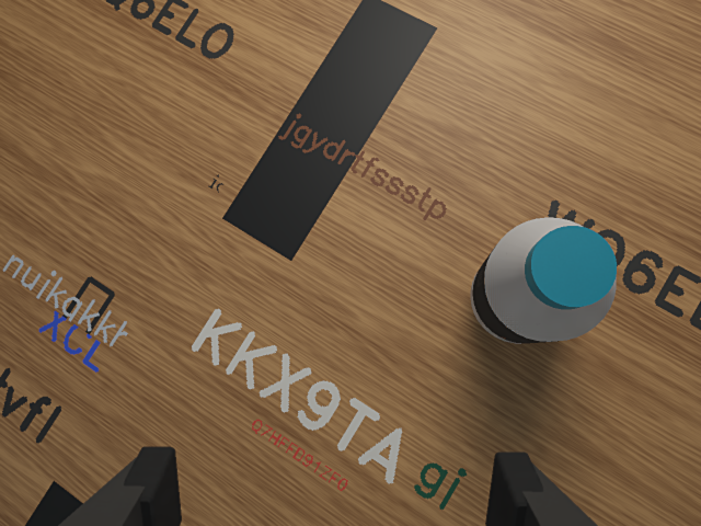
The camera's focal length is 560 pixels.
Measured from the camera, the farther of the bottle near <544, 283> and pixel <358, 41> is pixel <358, 41>.
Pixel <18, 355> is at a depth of 346mm.
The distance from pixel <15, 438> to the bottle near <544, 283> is 322mm.
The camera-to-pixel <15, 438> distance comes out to 338mm.
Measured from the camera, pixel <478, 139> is 332mm away.
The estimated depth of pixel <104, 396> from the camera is 336mm.
